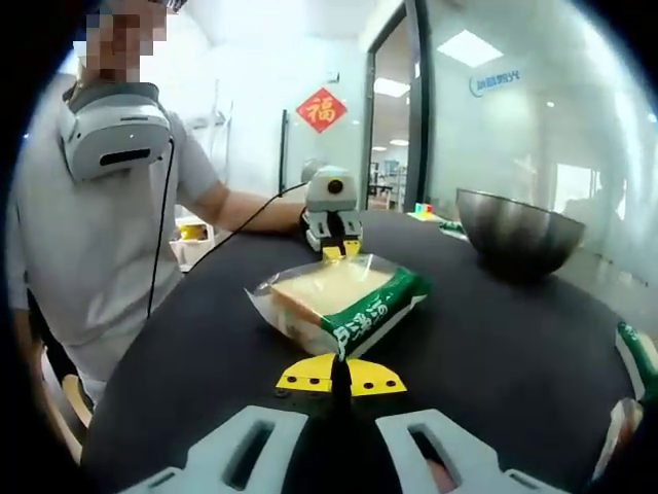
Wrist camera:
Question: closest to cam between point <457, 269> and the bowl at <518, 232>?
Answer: the bowl at <518, 232>

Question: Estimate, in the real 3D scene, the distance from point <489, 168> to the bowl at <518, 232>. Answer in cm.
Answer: 43.8cm

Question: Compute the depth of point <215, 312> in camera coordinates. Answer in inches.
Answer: 7.0in

